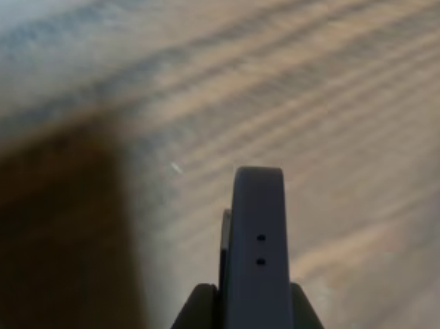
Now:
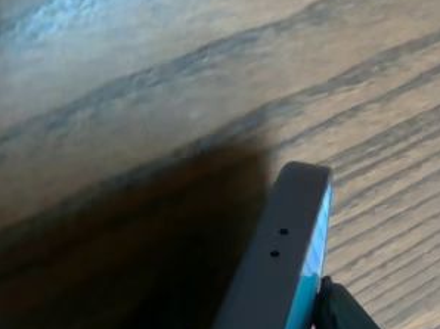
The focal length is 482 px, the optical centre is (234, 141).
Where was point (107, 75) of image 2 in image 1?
[18, 19]
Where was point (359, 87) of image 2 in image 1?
[238, 42]
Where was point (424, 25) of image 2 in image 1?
out of view
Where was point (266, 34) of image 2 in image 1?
out of view
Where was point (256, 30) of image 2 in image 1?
out of view
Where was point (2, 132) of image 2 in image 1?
out of view
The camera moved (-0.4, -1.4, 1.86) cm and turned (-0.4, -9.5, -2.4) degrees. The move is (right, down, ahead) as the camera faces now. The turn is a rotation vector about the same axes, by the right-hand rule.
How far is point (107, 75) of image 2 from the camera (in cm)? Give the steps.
In image 1: (18, 19)
Lens distortion: small
Corrected for the turn = (18, 19) rotated by (0.4, 9.5, 2.4) degrees = (113, 16)
Disparity in y = 16 - 75 = -59 px
Pixels from centre = 16 - 141 = -125 px
Depth = (focal length × move down - pixels from centre × move ahead) / disparity = (482 × (-1.4) - (-125) × 1.86) / (-59) = (-674.8 - (-232.5)) / (-59) = -442.3 / (-59) = 7.5 cm
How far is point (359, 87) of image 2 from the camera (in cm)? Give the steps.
In image 1: (238, 42)
Lens distortion: small
Corrected for the turn = (238, 42) rotated by (0.4, 9.5, 2.4) degrees = (323, 39)
Disparity in y = 39 - 87 = -48 px
Pixels from centre = 39 - 141 = -102 px
Depth = (focal length × move down - pixels from centre × move ahead) / disparity = (482 × (-1.4) - (-102) × 1.86) / (-48) = (-674.8 - (-189.72)) / (-48) = -485.08 / (-48) = 10.1 cm
